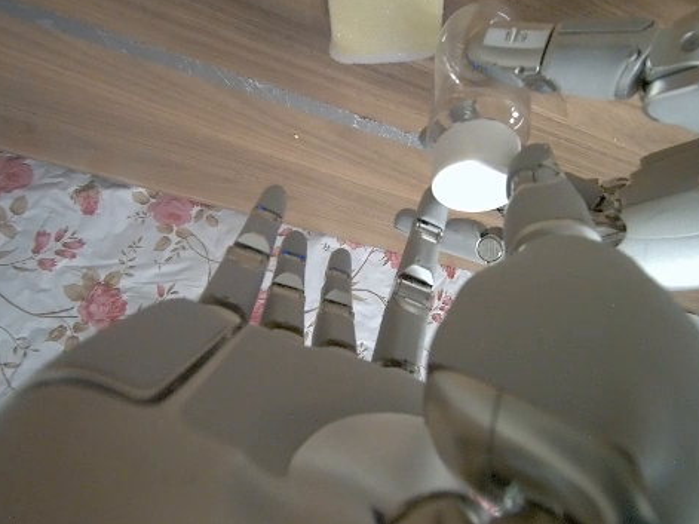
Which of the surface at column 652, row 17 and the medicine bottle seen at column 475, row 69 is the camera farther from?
the surface at column 652, row 17
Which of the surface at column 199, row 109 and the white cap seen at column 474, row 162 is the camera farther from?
the surface at column 199, row 109
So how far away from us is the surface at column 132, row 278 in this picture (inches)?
I'd say 19.6 inches.
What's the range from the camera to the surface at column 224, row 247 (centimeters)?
I'd estimate 53.4 centimeters.
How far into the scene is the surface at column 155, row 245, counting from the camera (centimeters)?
Its depth is about 51.6 centimeters.
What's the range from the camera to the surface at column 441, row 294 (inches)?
23.8 inches.
